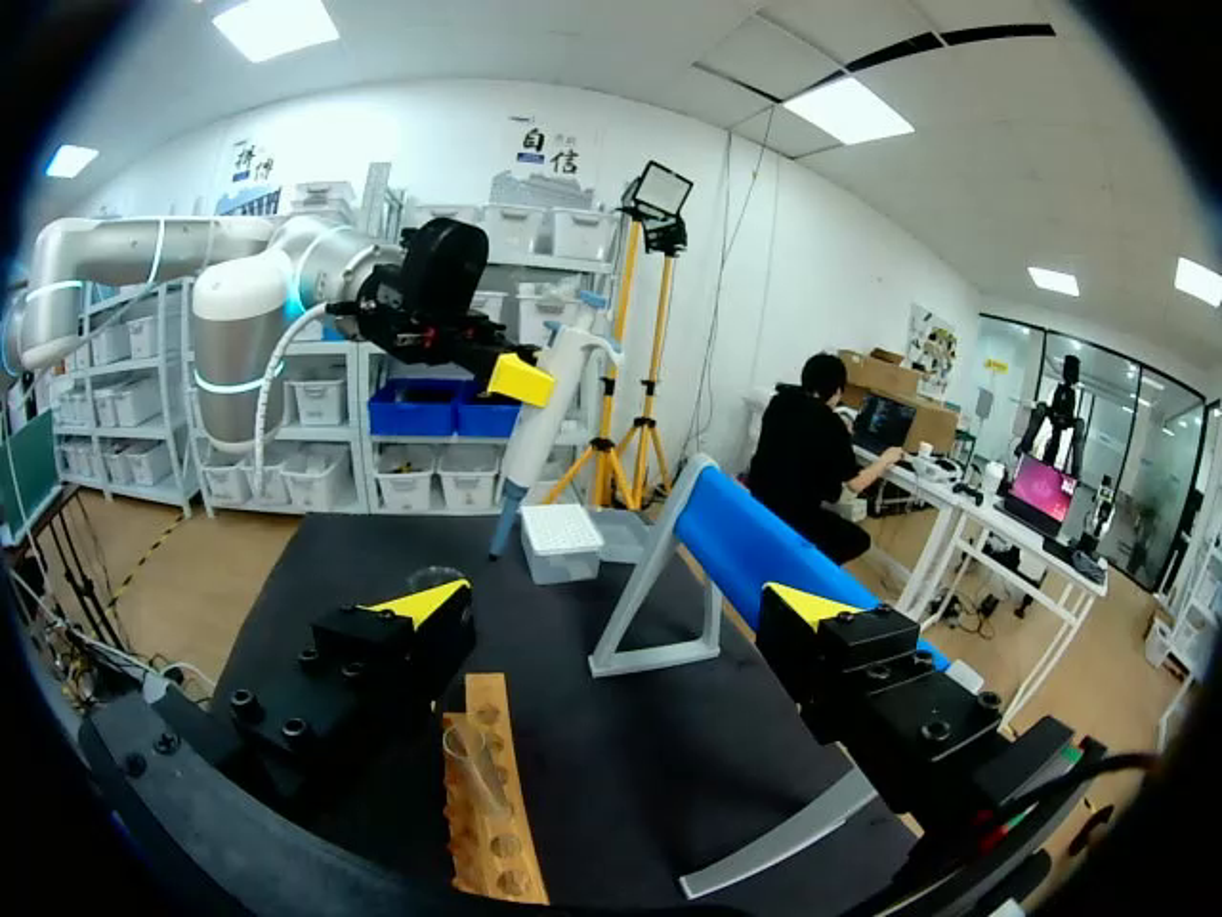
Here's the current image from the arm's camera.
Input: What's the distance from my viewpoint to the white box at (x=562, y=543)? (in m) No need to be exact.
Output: 0.57 metres
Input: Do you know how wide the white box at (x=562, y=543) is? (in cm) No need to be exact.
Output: 11 centimetres
